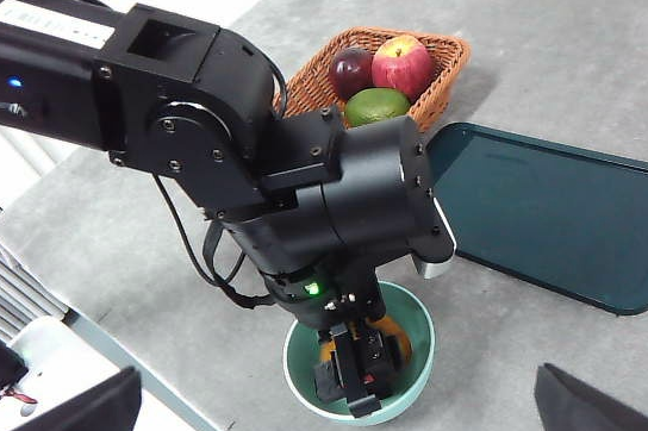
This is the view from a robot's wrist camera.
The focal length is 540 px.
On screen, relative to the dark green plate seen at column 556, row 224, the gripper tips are lower.
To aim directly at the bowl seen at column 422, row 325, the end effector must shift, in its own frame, down.
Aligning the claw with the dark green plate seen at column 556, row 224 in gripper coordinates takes 19.8 cm to the right and 8.0 cm down.
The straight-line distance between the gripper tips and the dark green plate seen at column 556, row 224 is 41.9 cm.
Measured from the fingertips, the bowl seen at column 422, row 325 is 30.1 cm away.
